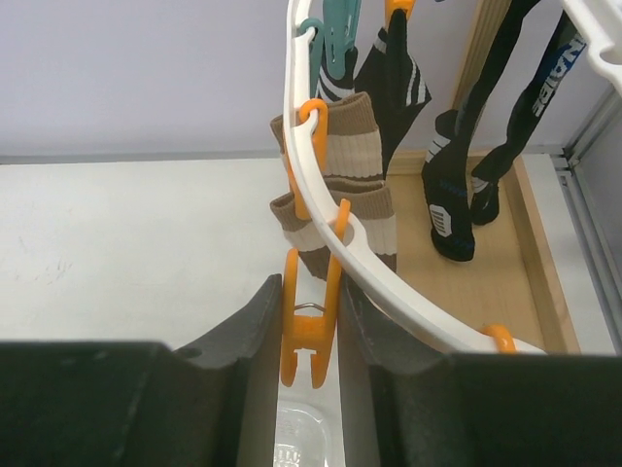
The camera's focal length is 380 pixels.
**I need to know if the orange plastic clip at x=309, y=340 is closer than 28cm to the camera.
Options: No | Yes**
Yes

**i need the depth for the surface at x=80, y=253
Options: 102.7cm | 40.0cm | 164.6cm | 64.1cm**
64.1cm

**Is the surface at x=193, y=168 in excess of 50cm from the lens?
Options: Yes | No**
Yes

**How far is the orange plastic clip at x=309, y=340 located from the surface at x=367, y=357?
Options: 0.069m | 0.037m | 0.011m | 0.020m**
0.069m

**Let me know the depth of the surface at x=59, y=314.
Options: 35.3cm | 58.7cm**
58.7cm

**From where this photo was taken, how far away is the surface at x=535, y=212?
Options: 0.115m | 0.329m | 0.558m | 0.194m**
0.558m

